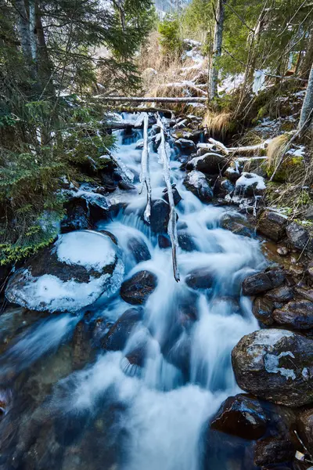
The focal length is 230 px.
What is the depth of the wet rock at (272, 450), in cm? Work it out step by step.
Endpoints: (253, 455), (295, 448)
True size ≈ 40.7 cm
Size in pixels = sqrt((295 - 253)^2 + (455 - 448)^2) = 43 px
Depth = focal length * true size / size in pixels = 230 * 40.7 / 43 = 217.7 cm
